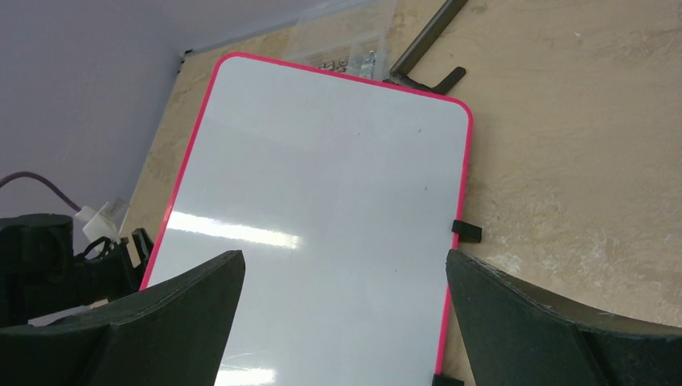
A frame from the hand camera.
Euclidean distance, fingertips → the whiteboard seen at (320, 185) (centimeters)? 23.1 centimeters
